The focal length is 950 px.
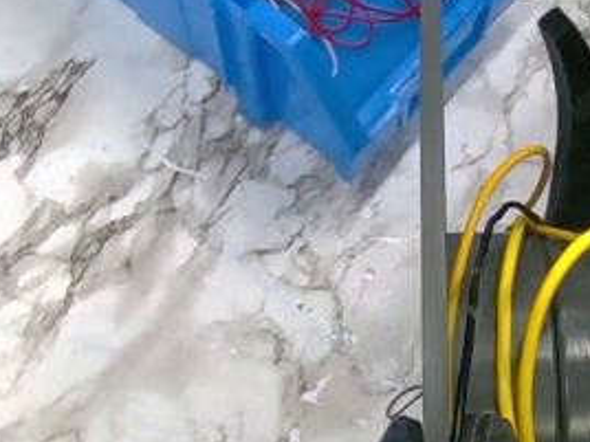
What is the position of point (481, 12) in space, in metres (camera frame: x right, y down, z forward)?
(0.095, -0.106, 0.485)

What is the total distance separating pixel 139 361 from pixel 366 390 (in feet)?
0.357

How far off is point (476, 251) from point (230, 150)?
34.6 centimetres

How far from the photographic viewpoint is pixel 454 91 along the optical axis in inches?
20.84

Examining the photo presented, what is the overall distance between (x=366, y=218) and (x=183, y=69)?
0.411 feet

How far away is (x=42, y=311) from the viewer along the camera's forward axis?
0.488 metres

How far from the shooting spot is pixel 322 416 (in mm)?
466

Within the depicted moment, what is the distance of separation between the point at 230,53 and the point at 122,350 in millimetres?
150

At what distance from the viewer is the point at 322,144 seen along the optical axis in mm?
488

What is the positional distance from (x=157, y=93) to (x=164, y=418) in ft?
0.562

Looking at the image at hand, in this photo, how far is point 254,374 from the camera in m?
0.474

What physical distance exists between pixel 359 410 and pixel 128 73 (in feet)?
0.702

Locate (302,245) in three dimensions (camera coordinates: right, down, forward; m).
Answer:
(0.006, 0.013, 0.499)

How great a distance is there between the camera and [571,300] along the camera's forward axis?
170 mm

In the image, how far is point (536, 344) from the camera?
0.167m

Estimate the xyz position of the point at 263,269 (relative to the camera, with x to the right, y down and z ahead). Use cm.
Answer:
(-1.4, 2.5, 49.4)

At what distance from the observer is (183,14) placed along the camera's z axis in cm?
49.0

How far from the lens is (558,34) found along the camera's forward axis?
355mm
